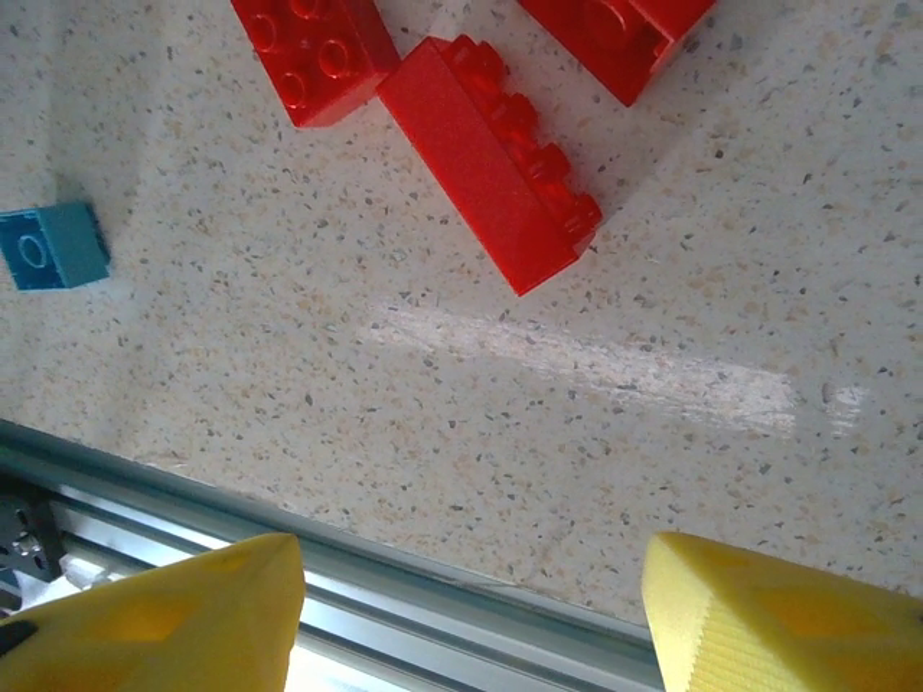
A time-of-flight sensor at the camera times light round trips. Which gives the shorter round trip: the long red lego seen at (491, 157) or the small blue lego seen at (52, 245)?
the long red lego
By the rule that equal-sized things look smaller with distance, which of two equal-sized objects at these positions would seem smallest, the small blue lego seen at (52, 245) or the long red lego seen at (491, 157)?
the small blue lego
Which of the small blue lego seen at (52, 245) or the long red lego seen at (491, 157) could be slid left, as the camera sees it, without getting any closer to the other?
the small blue lego
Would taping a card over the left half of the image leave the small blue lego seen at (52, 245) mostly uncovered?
no
